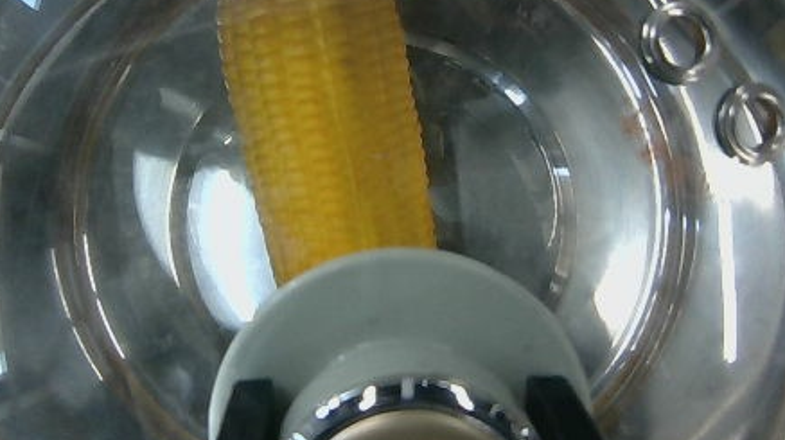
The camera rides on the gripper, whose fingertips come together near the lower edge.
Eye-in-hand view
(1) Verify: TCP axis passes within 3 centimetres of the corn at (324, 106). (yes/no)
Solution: No.
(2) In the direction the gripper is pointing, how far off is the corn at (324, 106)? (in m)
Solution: 0.062 metres.
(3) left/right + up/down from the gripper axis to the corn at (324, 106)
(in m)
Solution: Left by 0.016 metres, up by 0.056 metres.
